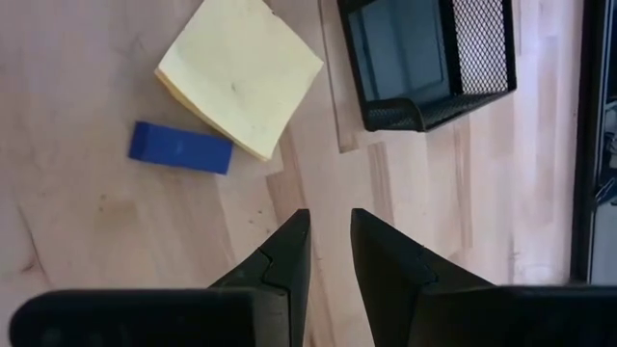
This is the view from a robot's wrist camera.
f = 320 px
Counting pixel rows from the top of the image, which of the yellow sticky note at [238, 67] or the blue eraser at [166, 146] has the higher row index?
the blue eraser
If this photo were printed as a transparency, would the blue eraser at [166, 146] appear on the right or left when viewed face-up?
left
